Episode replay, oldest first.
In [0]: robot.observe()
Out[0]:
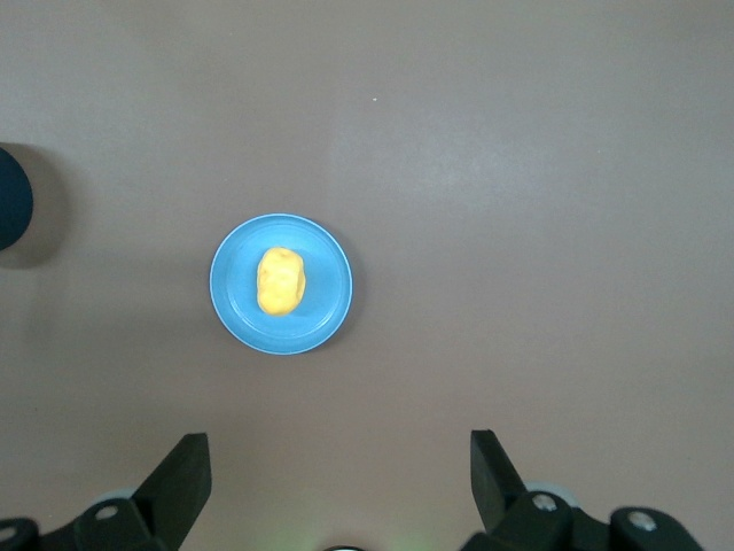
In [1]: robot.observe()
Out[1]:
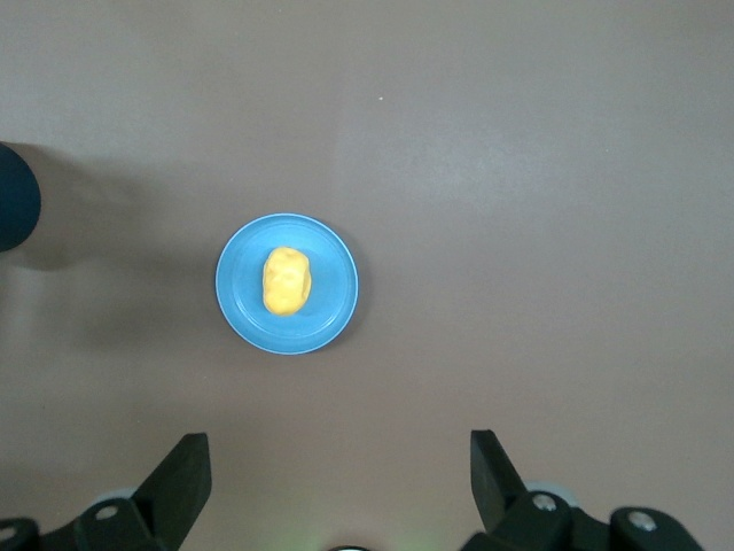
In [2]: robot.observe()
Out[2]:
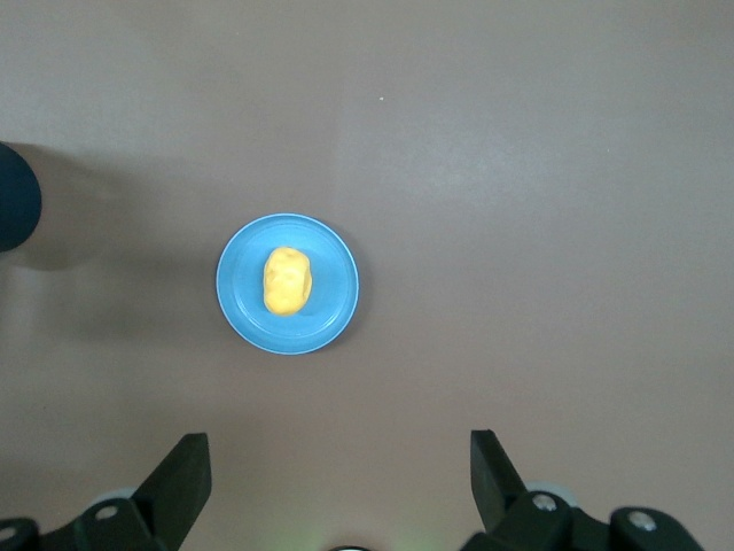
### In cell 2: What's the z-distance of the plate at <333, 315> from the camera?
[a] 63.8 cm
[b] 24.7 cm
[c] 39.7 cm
[a]

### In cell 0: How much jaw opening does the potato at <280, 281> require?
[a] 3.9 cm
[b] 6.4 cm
[b]

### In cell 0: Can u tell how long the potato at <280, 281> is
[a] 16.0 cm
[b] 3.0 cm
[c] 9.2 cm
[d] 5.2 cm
[c]

